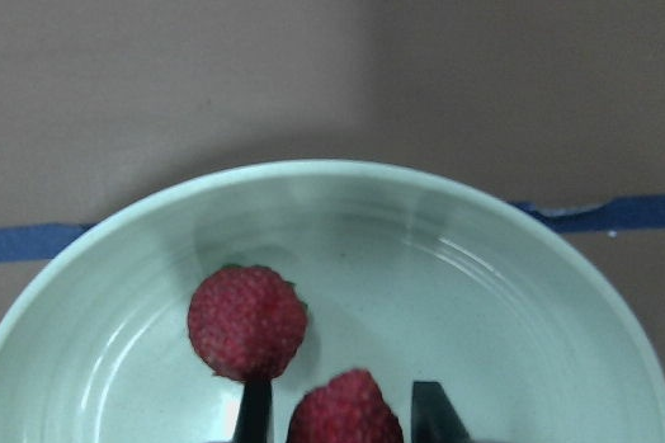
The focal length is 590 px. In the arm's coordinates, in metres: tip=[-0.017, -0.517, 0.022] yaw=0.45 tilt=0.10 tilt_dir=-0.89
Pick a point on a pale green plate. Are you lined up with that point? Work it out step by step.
Pale green plate: pixel (520, 300)
Where the gripper would land: (344, 416)
Gap right in the image ~ 0.047 m
Gap up in the image ~ 0.029 m
Image right, in the arm's axes = (cos(yaw), sin(yaw)) = (cos(0.45), sin(0.45)) = (0.900, 0.435)
Image up, in the arm's axes = (-sin(yaw), cos(yaw)) = (-0.435, 0.900)
Move = gap right * image right + gap up * image up = 0.047 * (0.900, 0.435) + 0.029 * (-0.435, 0.900) = (0.030, 0.047) m
Target = tip + move = (-0.017, -0.517) + (0.030, 0.047) = (0.013, -0.470) m
Distance to move = sqrt(0.030**2 + 0.047**2) = 0.056 m
Lined up (within 0.02 m)? 0.056 >= 0.02, so no
